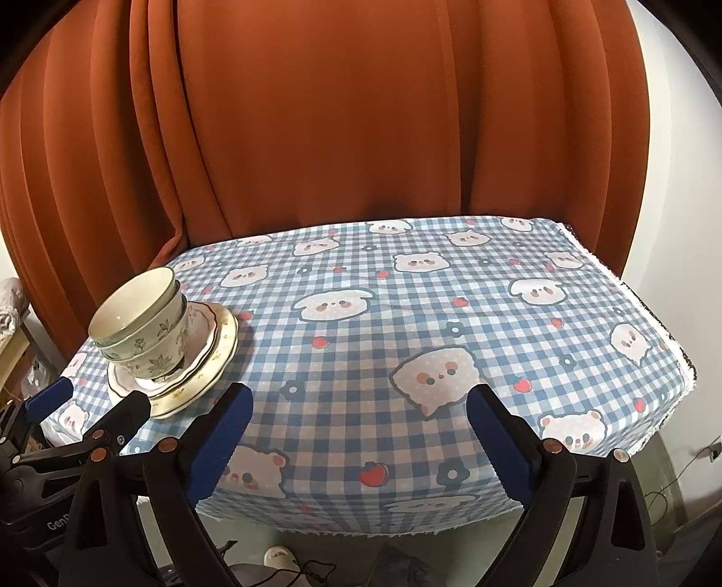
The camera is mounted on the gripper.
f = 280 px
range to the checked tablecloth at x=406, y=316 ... 0.370m.
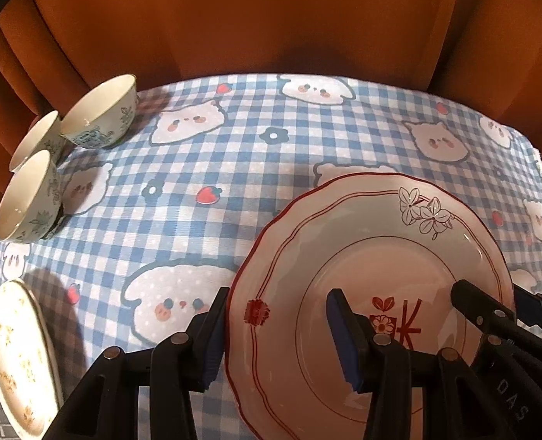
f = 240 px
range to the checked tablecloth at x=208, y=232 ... 0.201m.
